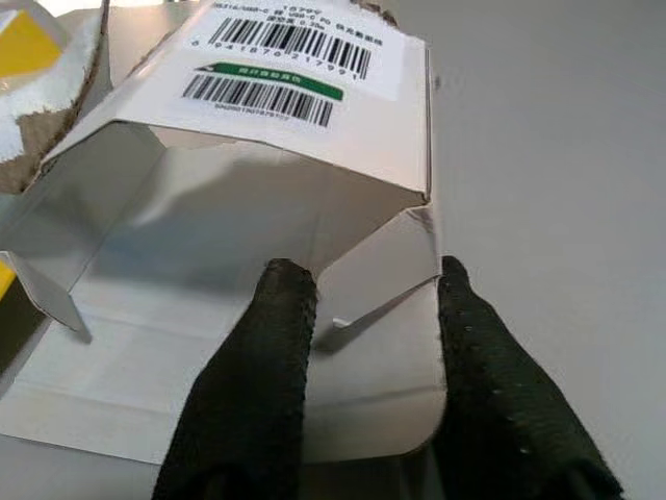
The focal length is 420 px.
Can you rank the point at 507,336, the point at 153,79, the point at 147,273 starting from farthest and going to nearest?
1. the point at 147,273
2. the point at 153,79
3. the point at 507,336

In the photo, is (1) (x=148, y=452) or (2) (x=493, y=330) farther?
(1) (x=148, y=452)

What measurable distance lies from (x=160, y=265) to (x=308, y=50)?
0.071 metres

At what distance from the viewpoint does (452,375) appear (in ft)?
0.217

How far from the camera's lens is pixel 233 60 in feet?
0.302

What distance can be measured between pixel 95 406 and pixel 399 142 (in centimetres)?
8.8

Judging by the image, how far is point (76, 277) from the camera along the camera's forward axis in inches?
4.58

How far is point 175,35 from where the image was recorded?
0.338ft

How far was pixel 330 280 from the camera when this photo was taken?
8.6 centimetres

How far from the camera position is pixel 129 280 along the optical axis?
117 mm

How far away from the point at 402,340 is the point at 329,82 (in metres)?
0.057

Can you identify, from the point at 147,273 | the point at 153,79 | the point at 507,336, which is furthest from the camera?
the point at 147,273

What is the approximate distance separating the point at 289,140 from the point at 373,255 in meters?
0.027

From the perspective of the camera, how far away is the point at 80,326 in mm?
105

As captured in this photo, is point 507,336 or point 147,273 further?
point 147,273

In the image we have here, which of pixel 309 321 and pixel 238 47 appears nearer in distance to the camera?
pixel 309 321

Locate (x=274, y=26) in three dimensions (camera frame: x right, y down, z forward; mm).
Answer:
(-14, -53, 103)

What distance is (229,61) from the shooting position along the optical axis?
0.092 meters

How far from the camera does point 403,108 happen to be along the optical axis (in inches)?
3.86

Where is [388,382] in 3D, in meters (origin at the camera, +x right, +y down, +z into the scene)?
(0.010, 0.026, 0.076)

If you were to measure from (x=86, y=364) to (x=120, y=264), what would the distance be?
0.102ft

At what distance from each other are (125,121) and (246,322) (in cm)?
4.6

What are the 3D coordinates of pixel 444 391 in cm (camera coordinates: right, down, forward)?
(1.9, 2.5, 7.0)
